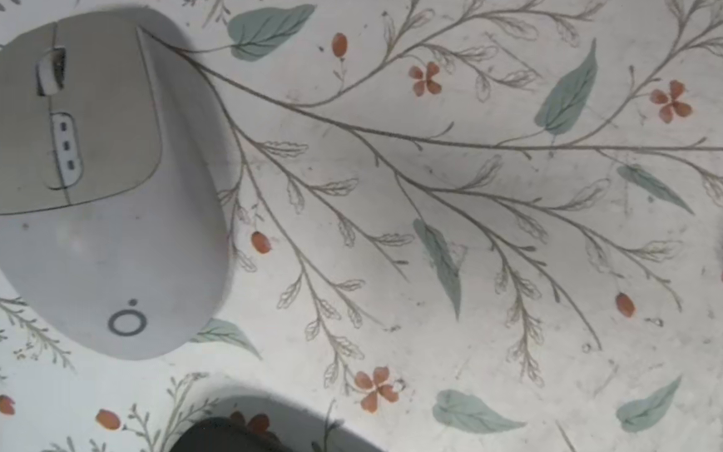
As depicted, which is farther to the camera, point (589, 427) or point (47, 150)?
point (589, 427)

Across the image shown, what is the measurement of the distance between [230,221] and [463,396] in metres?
0.099

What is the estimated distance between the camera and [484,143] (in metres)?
0.196

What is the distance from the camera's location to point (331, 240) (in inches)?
7.82

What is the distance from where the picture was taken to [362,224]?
19.8cm

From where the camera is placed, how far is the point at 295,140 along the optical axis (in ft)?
0.658

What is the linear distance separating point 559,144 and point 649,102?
35 mm

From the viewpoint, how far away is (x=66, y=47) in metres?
0.184

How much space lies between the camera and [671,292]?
0.190m

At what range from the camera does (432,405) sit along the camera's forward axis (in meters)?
0.194

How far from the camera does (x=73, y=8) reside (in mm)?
208

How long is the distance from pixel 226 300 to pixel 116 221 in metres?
0.048

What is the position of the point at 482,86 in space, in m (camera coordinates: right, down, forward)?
(0.044, -0.046, 0.196)

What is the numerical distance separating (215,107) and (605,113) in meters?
0.139

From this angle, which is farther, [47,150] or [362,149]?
[362,149]

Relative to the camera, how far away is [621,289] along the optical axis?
0.626 feet

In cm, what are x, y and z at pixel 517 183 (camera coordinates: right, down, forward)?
(5.5, -1.4, 19.4)

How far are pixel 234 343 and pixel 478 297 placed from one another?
3.42 inches

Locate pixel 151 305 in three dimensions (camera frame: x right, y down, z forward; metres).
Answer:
(-0.065, 0.023, 0.180)

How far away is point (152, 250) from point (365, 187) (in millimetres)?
72
